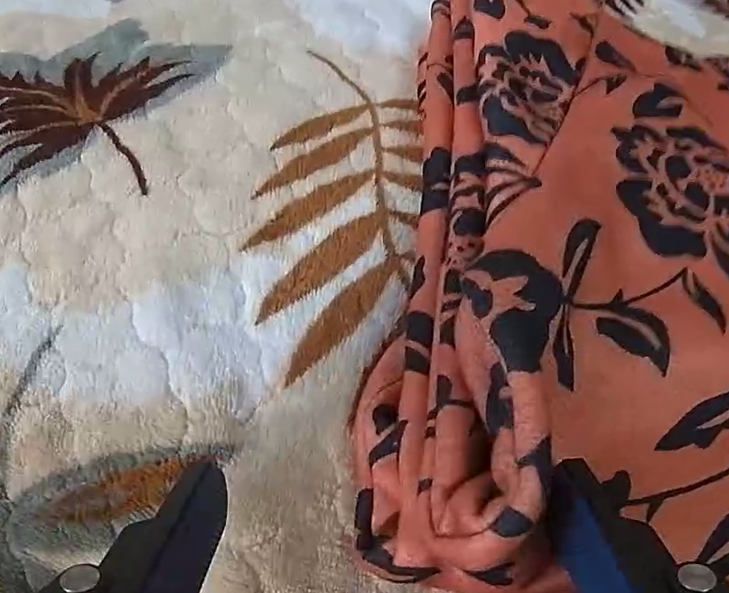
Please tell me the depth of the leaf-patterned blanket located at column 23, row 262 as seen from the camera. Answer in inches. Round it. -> Around 6 inches
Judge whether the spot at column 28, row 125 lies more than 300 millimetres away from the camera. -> No
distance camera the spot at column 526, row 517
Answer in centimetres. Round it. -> Around 9 centimetres
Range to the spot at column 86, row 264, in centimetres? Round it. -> Around 16 centimetres
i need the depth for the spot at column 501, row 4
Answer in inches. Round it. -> Around 8 inches
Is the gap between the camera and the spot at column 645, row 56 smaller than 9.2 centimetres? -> No
